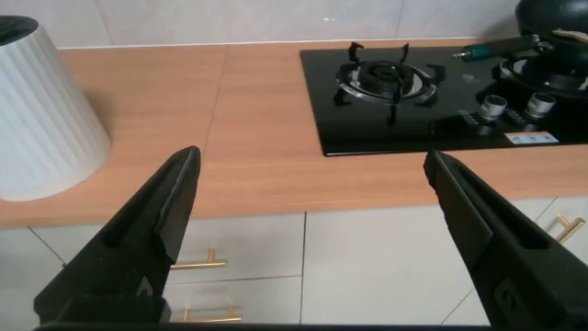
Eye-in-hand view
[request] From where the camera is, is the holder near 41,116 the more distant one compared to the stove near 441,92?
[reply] no
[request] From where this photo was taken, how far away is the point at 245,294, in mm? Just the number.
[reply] 687
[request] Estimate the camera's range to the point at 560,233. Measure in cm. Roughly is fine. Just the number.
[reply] 52
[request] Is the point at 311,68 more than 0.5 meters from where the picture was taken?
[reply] yes
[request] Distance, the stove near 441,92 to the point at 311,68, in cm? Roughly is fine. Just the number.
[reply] 30
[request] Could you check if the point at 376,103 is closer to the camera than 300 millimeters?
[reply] no
